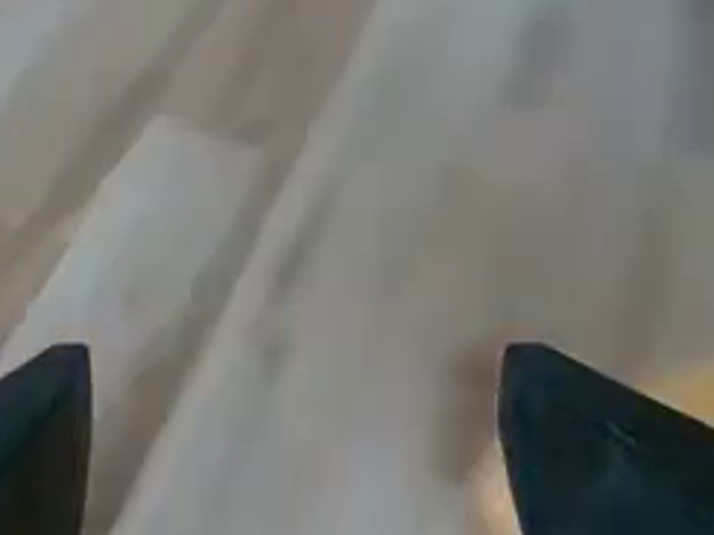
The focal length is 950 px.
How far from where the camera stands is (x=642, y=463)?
0.08 meters

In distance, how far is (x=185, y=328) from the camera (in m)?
0.23

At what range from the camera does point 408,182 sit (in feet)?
0.85

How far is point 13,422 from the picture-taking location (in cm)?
7.9

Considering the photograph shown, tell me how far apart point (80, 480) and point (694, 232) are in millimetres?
203

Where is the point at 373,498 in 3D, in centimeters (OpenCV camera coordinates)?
(0.3, 5.0, 20.9)

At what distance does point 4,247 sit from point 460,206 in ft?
0.39

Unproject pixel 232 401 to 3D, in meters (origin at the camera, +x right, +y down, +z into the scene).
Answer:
(-0.029, 0.031, 0.218)

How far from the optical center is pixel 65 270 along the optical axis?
23.2 centimetres

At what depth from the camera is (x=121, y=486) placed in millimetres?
203

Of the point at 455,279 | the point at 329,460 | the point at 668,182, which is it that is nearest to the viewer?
the point at 329,460

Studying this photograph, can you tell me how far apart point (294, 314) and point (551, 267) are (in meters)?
0.07

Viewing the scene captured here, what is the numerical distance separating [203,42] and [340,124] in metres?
0.05

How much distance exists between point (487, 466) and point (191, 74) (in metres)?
0.14

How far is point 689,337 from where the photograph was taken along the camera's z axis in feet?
0.79

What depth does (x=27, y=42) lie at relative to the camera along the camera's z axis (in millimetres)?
276

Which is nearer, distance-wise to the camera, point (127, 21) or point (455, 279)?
point (455, 279)

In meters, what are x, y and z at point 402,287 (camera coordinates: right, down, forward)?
(0.010, 0.005, 0.240)

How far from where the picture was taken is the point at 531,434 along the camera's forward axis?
0.334 ft

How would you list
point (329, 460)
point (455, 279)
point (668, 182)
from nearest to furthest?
1. point (329, 460)
2. point (455, 279)
3. point (668, 182)

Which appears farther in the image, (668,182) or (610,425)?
(668,182)

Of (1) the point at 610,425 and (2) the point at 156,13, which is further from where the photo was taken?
(2) the point at 156,13

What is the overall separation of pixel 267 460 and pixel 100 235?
0.07 metres
